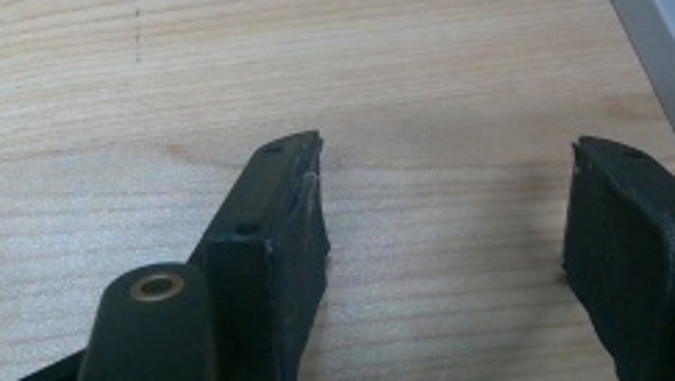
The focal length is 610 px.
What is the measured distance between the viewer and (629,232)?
75mm

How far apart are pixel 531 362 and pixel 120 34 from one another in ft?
0.352

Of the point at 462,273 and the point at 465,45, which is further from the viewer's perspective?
the point at 465,45

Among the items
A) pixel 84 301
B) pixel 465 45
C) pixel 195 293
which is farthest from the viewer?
pixel 465 45

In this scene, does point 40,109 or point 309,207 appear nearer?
point 309,207

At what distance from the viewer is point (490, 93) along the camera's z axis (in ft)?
0.418

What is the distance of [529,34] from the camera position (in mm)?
135

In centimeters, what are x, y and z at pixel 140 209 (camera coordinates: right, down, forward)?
(-3.6, 0.3, 11.5)

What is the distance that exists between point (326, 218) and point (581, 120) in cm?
5.8

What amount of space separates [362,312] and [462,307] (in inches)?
0.69

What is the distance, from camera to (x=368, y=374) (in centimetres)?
10.1

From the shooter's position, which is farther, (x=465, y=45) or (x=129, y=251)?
(x=465, y=45)

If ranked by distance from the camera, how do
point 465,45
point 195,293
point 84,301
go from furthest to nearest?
point 465,45
point 84,301
point 195,293

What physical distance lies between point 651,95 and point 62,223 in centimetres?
12.2

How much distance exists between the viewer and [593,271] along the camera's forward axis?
85 mm

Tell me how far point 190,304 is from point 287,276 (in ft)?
0.043

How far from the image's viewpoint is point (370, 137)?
0.122m

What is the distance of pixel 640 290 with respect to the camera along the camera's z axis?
73mm

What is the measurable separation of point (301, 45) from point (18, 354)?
0.258 ft

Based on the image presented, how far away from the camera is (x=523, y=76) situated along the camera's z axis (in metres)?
0.130

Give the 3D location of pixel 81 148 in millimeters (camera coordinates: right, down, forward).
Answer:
(-49, -8, 121)

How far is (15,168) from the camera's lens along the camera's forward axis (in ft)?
0.390

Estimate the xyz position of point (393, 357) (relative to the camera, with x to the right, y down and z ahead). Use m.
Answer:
(0.010, 0.028, 0.102)
